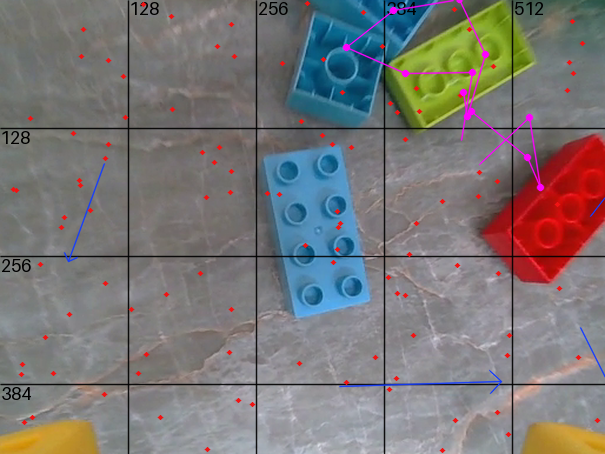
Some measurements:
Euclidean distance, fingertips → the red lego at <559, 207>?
16.6 centimetres
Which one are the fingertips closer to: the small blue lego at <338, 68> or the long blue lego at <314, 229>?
the long blue lego
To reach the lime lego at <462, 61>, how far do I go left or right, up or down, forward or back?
right by 6.7 centimetres, up by 6.8 centimetres and forward by 15.6 centimetres
